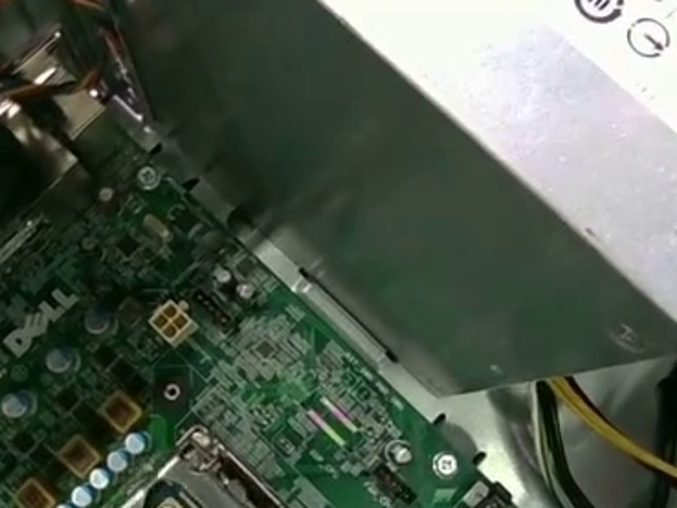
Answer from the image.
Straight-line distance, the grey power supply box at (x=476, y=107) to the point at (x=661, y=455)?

Somewhere around 18.8 centimeters.

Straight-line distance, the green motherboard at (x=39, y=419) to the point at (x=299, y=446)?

Somewhere around 8.2 centimeters.

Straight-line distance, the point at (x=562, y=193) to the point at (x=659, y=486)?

Somewhere around 17.9 centimeters.

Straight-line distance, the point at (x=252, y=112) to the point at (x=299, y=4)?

Somewhere around 5.5 centimeters.

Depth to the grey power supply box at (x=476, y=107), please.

Maybe 9.9 centimeters.

